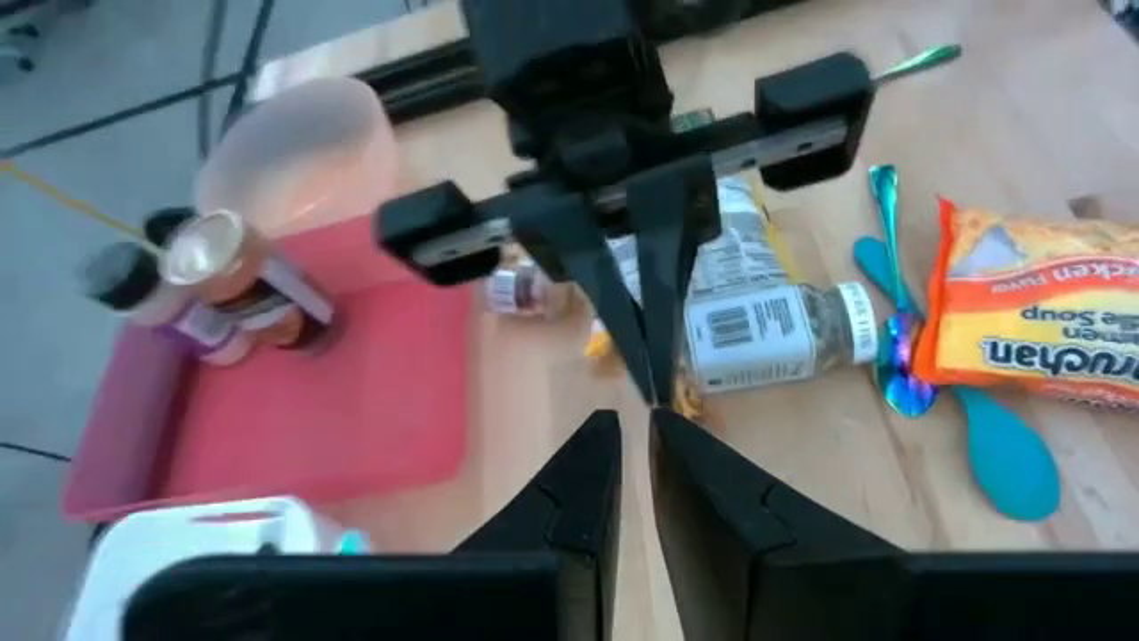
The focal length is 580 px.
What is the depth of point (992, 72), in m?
0.397
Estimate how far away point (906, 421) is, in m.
0.309
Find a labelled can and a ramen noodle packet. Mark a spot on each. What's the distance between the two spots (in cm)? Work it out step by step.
Labelled can: at (219, 260), depth ≈ 35.4 cm
Ramen noodle packet: at (1034, 282), depth ≈ 29.1 cm
Offset across the image ≈ 45.4 cm
Depth offset = 35.4 - 29.1 = 6.3 cm
Straight-line distance = √(offset across the image² + depth offset²) = √(45.4² + 6.3²) = 45.8 cm
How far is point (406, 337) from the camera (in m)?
0.428
